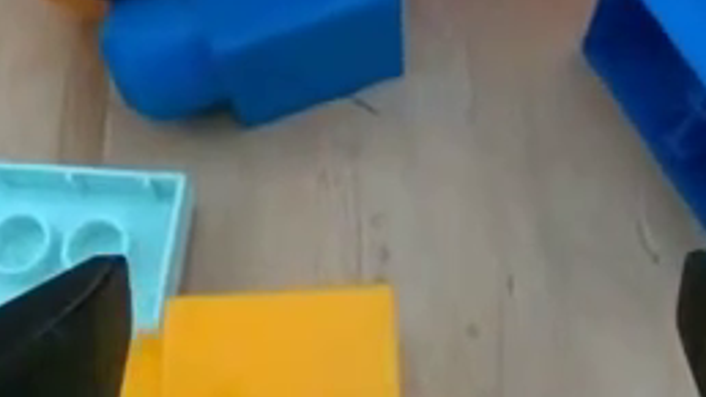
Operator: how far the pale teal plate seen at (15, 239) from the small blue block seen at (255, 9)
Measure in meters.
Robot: Best guess: 0.065 meters.
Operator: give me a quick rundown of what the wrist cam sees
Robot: Several plastic toy building blocks are spread on a light wooden surface: blue ones near the top and right, a light teal one on the left and a yellow-orange one at the bottom. Dark gripper fingers poke in at the lower left and right edges. The image is a bit blurry.
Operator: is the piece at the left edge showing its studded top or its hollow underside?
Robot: Hollow underside
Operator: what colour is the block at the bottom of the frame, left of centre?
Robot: It's a yellow-orange colour.
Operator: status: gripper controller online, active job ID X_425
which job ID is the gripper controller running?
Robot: The active job ID is X_425.
